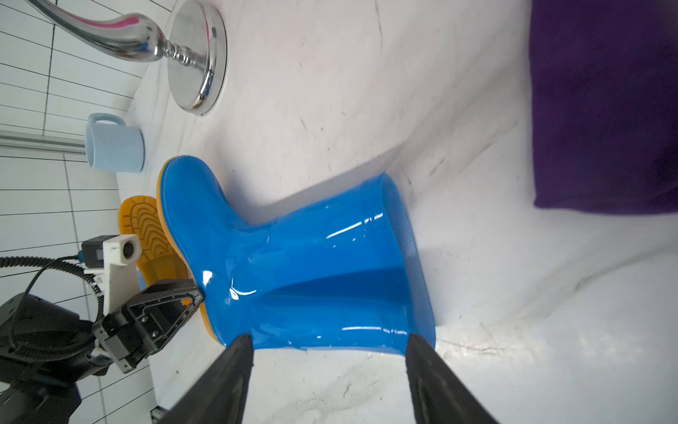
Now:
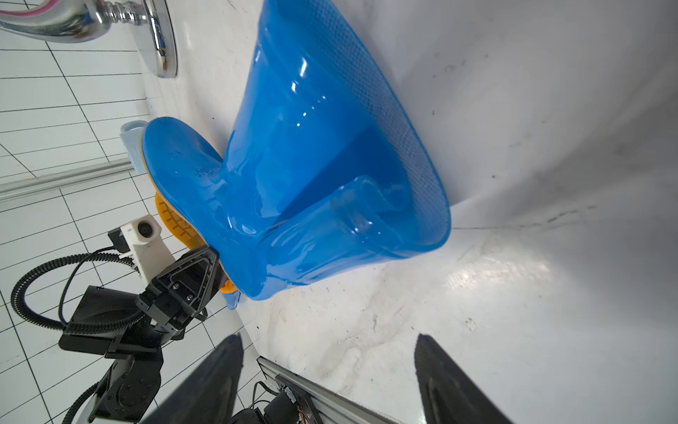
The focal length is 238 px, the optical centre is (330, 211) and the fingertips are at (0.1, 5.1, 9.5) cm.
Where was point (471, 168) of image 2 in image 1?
[450, 309]
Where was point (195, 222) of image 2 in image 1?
[192, 262]
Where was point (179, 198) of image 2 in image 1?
[185, 236]
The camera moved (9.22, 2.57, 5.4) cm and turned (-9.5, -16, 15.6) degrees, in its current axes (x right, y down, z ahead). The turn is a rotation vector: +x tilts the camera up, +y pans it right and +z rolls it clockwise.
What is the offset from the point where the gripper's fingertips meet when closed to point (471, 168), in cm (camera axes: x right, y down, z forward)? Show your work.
In image 1: (450, 309)
Lens distortion: small
Corrected for the turn = (450, 309) rotated by (9.5, 16, -15.6) degrees = (563, 231)
Parallax in x = 563 - 471 = 92 px
Pixels from centre = 563 - 330 = 233 px
Depth = (focal length · move right - pixels from centre · move ahead) / parallax = (238 · 9.22 - 233 · 5.4) / 92 = (2194.36 - 1258.2) / 92 = 936.16 / 92 = 10.2 cm
Right of the camera = (x - centre x) · depth / focal length = (471 - 330) · 10.2 / 238 = 6.0 cm
Down from the camera = (y - centre y) · depth / focal length = (168 - 211) · 10.2 / 238 = -1.8 cm
Offset = (right, down, depth) - fingertips = (6.0, -1.8, 10.2) - (0.1, 5.1, 9.5) = (5.9, -6.9, 0.7) cm
Would the fingertips close on that exact spot? no
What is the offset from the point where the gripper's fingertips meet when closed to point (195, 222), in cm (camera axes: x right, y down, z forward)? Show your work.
In image 1: (192, 262)
Lens distortion: small
Corrected for the turn = (192, 262) rotated by (9.5, 16, -15.6) degrees = (283, 241)
Parallax in x = 283 - 195 = 88 px
Pixels from centre = 283 - 330 = -47 px
Depth = (focal length · move right - pixels from centre · move ahead) / parallax = (238 · 9.22 - (-47) · 5.4) / 88 = (2194.36 - (-253.8)) / 88 = 2448.16 / 88 = 27.8 cm
Right of the camera = (x - centre x) · depth / focal length = (195 - 330) · 27.8 / 238 = -15.8 cm
Down from the camera = (y - centre y) · depth / focal length = (222 - 211) · 27.8 / 238 = 1.3 cm
Offset = (right, down, depth) - fingertips = (-15.8, 1.3, 27.8) - (0.1, 5.1, 9.5) = (-15.9, -3.8, 18.3) cm
Would the fingertips close on that exact spot? no
